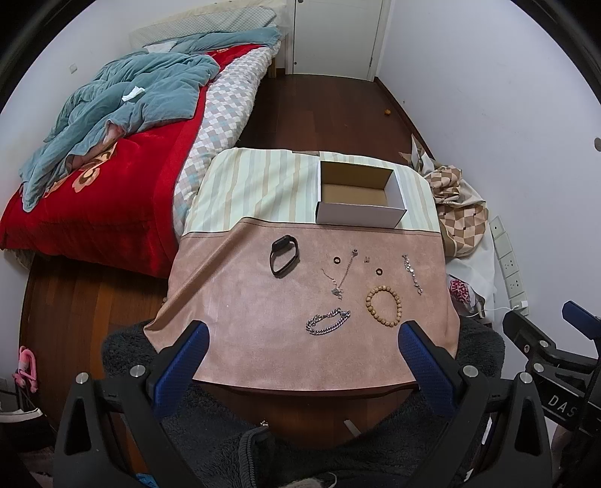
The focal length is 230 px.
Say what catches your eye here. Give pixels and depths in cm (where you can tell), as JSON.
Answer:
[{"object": "wooden bead bracelet", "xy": [383, 305]}, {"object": "black band", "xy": [284, 256]}, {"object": "bed", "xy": [112, 149]}, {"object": "silver link bracelet", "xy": [328, 321]}, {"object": "thin necklace", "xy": [337, 292]}, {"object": "empty cardboard box", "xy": [358, 198], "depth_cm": 50.9}]

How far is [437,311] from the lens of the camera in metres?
0.40

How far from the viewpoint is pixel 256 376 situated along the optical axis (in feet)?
1.11

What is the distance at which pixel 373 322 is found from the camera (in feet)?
1.27

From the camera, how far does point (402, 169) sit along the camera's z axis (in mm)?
558

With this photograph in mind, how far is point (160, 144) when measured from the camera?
1.651 feet

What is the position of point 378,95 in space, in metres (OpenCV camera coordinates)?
(0.716, -1.501, 1.702)

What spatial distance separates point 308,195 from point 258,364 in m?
0.36

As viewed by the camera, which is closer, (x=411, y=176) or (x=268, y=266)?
(x=268, y=266)

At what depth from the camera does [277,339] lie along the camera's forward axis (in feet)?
1.21

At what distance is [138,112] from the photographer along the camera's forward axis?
20.60 inches

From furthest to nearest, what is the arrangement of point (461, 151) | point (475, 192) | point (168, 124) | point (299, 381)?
point (461, 151)
point (475, 192)
point (168, 124)
point (299, 381)

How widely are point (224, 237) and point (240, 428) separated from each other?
335 mm

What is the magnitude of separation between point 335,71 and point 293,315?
8.077 feet

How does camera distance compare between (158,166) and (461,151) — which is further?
(461,151)

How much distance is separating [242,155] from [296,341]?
1.547 ft

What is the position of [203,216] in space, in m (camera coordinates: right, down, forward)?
(-0.212, -0.081, 0.459)

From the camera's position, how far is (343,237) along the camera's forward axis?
18.18 inches
